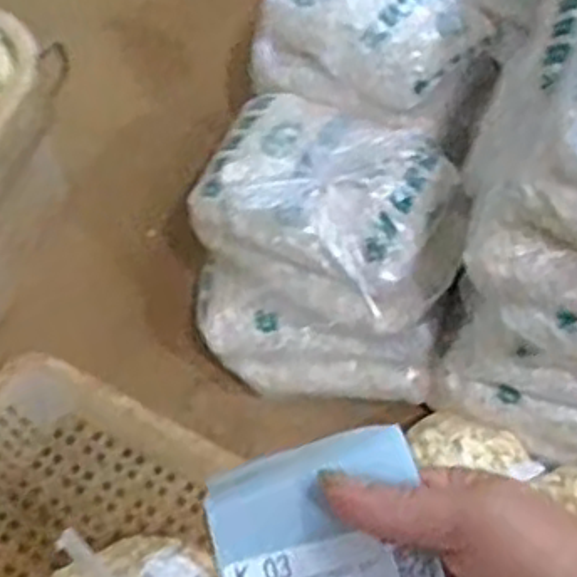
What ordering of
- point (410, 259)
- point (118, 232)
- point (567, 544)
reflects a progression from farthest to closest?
1. point (118, 232)
2. point (410, 259)
3. point (567, 544)

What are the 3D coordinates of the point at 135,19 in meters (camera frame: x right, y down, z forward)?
(-0.235, -0.412, 1.483)

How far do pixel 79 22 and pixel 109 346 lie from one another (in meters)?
0.49

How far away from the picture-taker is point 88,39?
58.28 inches

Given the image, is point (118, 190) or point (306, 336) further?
point (118, 190)

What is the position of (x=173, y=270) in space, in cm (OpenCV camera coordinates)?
(-14.9, -2.3, 127.7)

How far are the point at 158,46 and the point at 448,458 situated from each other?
29.85 inches

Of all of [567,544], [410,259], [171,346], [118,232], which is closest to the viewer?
[567,544]

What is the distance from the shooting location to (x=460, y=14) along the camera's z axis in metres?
1.17

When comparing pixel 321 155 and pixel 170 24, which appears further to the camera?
pixel 170 24

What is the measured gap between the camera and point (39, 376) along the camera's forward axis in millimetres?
1136

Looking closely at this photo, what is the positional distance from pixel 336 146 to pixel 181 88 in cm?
46.9

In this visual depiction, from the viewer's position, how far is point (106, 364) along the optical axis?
141.1cm

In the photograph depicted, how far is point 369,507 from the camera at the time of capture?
0.31 meters

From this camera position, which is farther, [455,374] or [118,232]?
[118,232]

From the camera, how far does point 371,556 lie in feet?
1.04

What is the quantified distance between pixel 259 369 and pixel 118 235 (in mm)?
381

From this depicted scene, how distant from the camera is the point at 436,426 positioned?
114.5 centimetres

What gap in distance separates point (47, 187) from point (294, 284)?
1.292 ft

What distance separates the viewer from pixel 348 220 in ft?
3.46

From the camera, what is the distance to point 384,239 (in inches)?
41.28

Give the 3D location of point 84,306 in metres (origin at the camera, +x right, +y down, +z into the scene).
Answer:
(-0.298, 0.025, 1.447)

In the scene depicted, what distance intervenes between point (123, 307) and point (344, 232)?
1.642 feet
